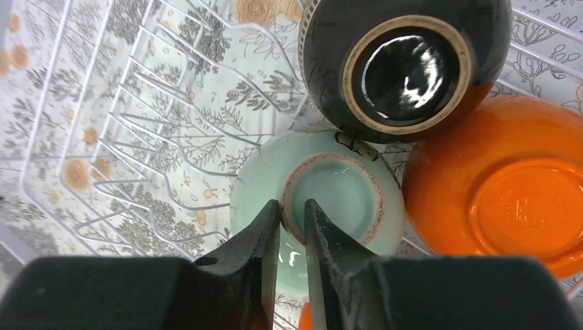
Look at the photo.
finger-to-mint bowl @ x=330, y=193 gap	22 millimeters
